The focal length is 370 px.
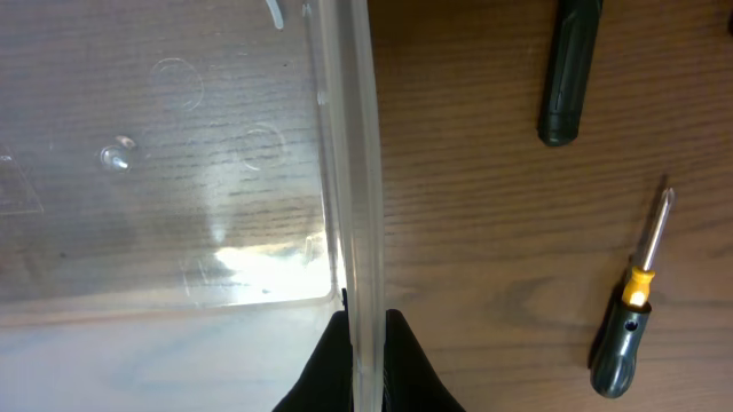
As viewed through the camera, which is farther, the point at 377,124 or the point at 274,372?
the point at 274,372

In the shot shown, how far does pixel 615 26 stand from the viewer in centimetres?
15.5

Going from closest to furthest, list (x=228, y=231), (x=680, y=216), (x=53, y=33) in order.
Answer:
(x=53, y=33)
(x=228, y=231)
(x=680, y=216)

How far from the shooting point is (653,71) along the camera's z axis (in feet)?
0.541

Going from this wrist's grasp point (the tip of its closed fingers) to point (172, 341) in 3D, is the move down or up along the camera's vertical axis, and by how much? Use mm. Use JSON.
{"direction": "down", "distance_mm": 44}

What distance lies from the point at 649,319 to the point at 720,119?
132 millimetres

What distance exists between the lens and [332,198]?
18.0cm

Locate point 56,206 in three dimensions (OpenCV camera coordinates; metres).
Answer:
(-0.141, 0.001, 0.169)

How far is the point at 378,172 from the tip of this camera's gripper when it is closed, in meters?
0.095

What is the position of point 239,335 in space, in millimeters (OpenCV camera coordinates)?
(-71, 76, 215)

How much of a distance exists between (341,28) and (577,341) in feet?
0.786

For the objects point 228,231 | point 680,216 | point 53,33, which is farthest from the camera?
point 680,216

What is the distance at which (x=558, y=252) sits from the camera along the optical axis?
207mm

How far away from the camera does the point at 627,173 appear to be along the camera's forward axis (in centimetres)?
18.8

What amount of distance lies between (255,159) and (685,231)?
0.237 metres

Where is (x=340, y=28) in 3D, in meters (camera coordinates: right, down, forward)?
(-0.009, -0.070, 0.147)

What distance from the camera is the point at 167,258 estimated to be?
18.7 centimetres

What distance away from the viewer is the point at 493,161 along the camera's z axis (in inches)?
7.02

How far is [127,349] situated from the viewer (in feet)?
0.697

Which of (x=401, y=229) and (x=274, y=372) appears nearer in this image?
(x=401, y=229)

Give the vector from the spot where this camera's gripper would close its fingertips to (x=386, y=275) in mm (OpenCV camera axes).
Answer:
(13, 4, 108)

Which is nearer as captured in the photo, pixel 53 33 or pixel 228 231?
pixel 53 33

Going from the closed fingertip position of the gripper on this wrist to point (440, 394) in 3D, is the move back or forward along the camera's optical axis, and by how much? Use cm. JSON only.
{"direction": "back", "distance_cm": 3.5}

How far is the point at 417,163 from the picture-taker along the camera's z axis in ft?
0.575

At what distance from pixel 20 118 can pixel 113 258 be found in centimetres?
7.2

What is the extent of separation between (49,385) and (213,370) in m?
0.096

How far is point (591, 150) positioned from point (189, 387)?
0.873 feet
